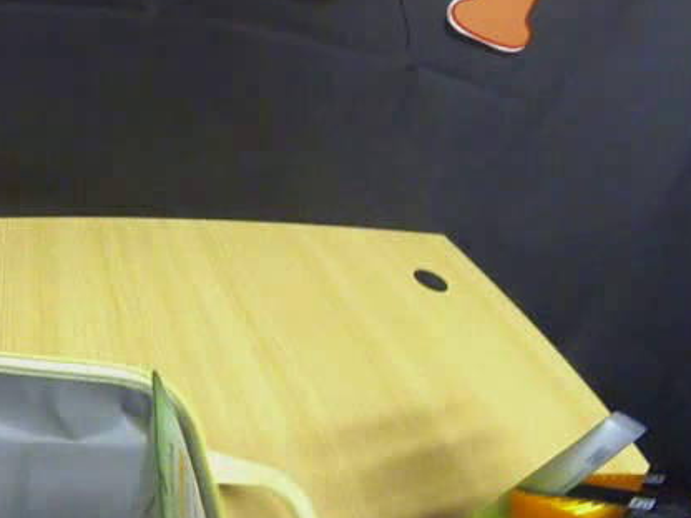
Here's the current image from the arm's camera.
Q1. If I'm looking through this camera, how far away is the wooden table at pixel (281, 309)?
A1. approx. 597 mm

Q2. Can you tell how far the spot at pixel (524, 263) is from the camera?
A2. approx. 1047 mm

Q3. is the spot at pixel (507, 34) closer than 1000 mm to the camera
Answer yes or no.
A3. yes

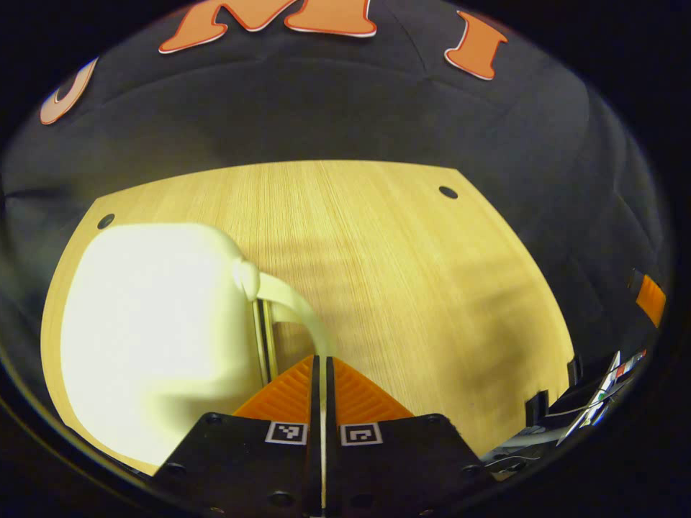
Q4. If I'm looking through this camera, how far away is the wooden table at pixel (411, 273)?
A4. approx. 375 mm

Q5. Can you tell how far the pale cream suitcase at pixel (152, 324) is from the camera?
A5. approx. 116 mm

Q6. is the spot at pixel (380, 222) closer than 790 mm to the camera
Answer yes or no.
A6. yes

